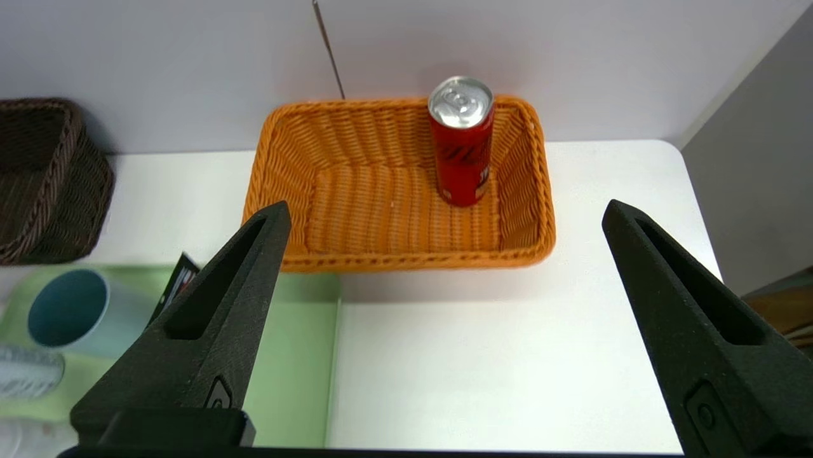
Input: Is the red can's width under 110 millimetres? Yes or no?
Output: Yes.
Input: Is the orange basket nearer to the camera than the red can, or the other way round?
Output: The red can.
